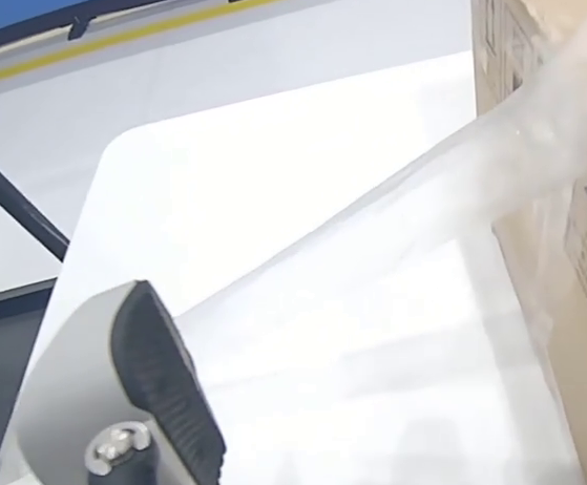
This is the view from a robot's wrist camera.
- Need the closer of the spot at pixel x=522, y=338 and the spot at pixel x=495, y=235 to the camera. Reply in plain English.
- The spot at pixel x=522, y=338 is nearer.
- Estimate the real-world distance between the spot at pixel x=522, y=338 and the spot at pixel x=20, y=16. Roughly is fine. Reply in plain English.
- approx 107 in
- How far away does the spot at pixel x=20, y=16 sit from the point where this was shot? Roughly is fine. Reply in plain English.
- Approximately 96 in.
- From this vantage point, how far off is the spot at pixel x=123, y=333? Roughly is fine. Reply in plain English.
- It's 4 in away.
